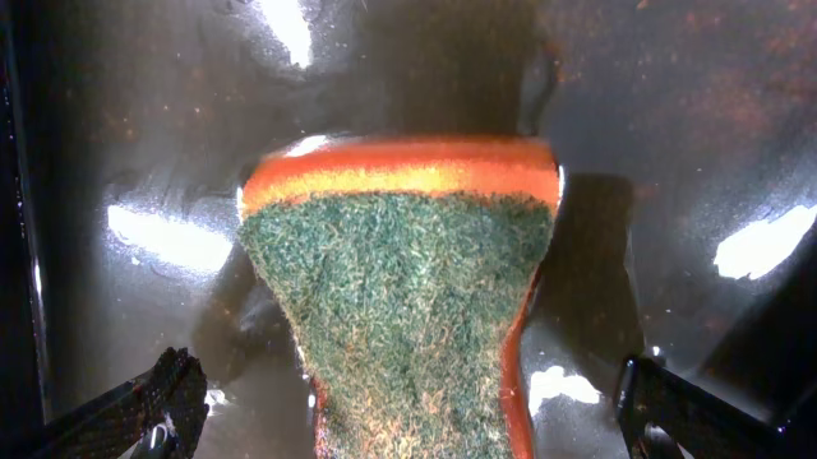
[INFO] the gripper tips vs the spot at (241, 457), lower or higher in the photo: higher
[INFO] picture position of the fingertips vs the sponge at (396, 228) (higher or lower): lower
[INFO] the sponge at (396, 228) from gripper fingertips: 38 mm
